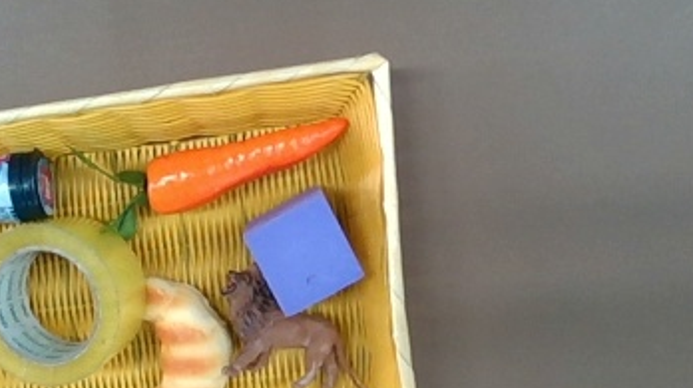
The purple block at <297, 243> has a width of 6cm.
Along the camera's viewing axis, the tape at <26, 349> is 53cm out.
The direct distance between the carrot at <192, 178> and the croissant at <192, 333> works out to 11cm.
